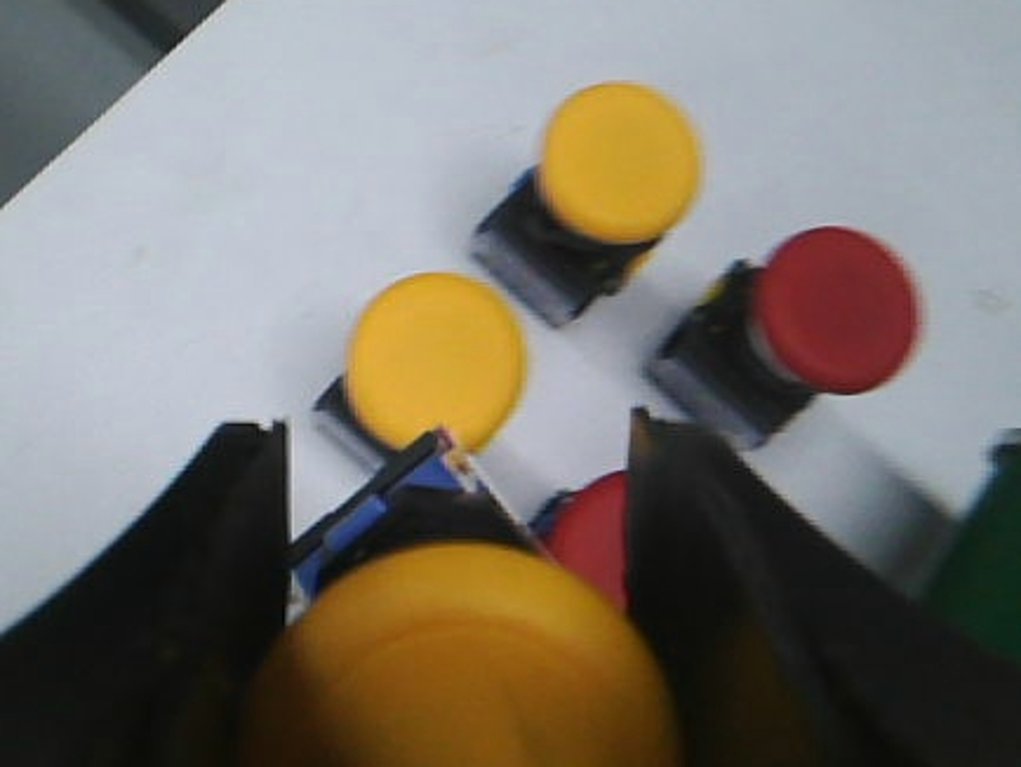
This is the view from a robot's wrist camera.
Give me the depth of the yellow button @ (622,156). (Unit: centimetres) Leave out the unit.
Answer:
25.6
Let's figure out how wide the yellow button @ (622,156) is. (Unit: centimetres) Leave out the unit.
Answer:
3.5
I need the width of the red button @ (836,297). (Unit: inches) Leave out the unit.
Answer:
1.4
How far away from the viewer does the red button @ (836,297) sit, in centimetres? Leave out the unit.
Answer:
25.4
